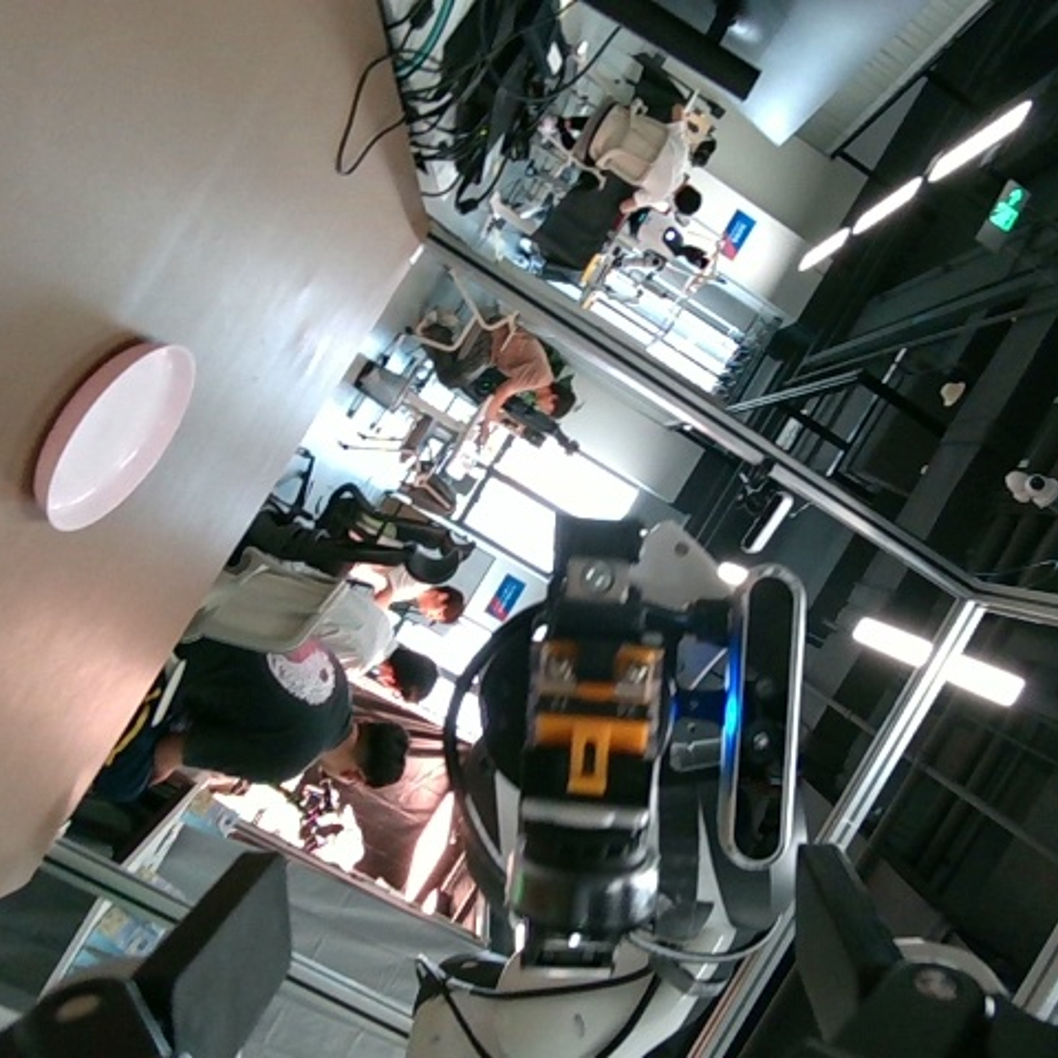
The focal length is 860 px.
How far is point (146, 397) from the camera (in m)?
0.76
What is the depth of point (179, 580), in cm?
123.9
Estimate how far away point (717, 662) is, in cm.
36.9
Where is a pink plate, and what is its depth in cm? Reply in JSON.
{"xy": [113, 433], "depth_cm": 73.8}
